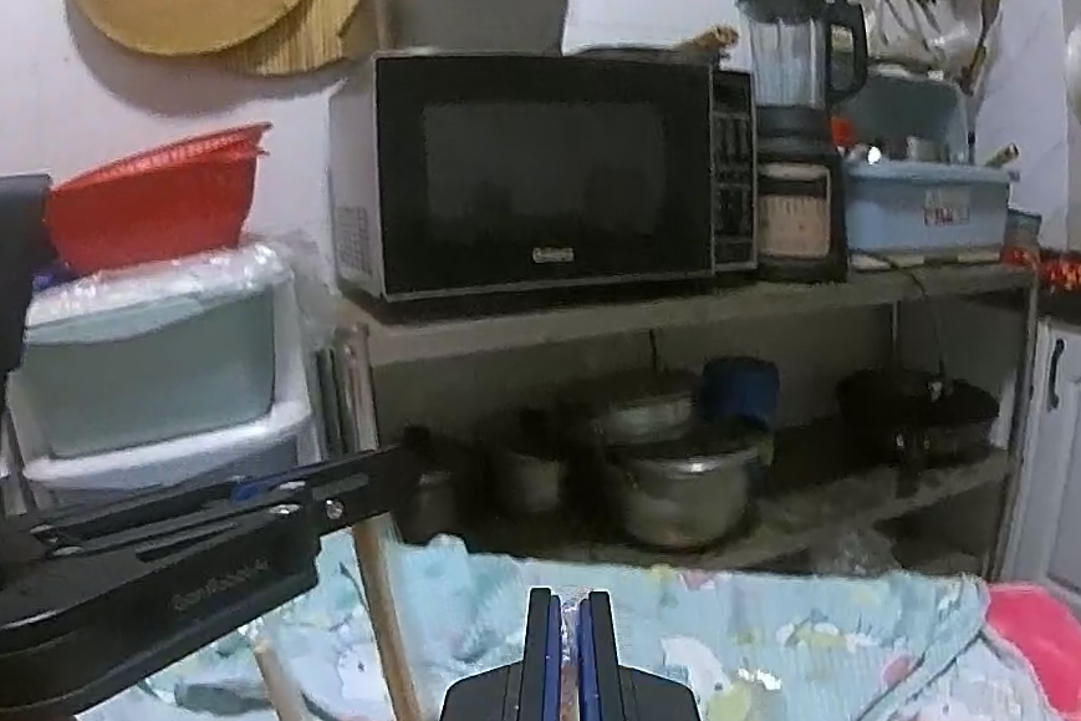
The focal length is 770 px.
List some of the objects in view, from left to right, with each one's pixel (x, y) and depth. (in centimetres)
1. red plastic basket: [194, 196]; 69.9 cm
2. black microwave: [462, 179]; 75.1 cm
3. metal pot: [529, 468]; 108.3 cm
4. metal pot: [647, 407]; 104.1 cm
5. metal pot: [692, 491]; 97.5 cm
6. blue plastic bin: [893, 208]; 106.9 cm

